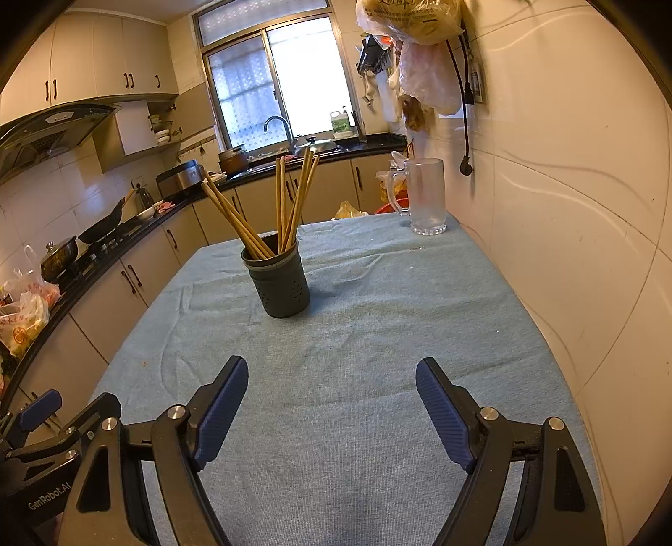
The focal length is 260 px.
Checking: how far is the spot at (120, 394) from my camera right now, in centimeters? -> 28.9
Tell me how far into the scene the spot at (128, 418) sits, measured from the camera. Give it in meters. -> 0.250
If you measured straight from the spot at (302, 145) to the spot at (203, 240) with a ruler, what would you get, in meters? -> 0.969
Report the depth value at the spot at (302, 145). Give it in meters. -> 1.571
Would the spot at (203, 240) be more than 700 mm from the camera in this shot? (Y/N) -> Y
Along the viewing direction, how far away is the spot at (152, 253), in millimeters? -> 1151
